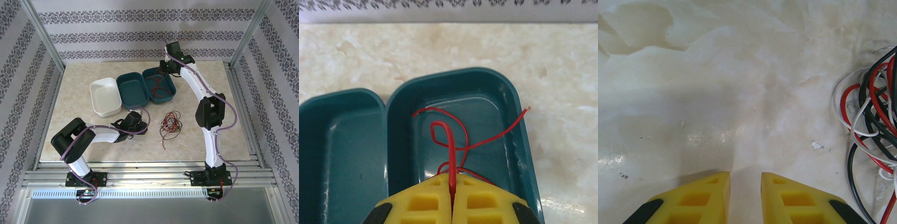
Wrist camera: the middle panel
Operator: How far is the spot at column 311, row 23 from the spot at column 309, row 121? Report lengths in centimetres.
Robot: 25.6 centimetres
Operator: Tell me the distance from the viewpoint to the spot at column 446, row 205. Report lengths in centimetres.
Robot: 6.2 centimetres
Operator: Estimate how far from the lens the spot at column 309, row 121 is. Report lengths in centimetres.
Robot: 29.0 centimetres
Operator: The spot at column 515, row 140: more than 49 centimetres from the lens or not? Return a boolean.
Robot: False
